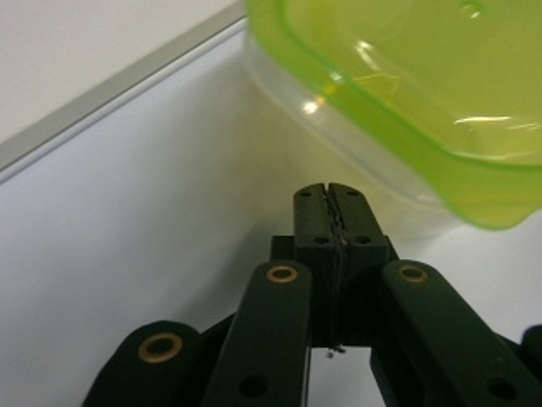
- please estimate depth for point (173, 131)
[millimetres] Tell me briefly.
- The camera is separated from point (173, 131) by 139 mm.
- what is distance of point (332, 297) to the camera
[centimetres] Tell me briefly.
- Point (332, 297) sits 7.9 cm from the camera.
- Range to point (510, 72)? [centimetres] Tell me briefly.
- The distance between the lens and point (510, 72) is 15.8 cm.
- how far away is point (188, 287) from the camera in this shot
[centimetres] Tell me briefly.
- The distance from the camera to point (188, 287) is 11.4 cm.
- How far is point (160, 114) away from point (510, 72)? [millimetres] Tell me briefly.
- Straight-line distance, point (160, 114) to point (510, 72): 153 mm.
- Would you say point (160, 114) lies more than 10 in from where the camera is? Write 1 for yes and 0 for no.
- 0
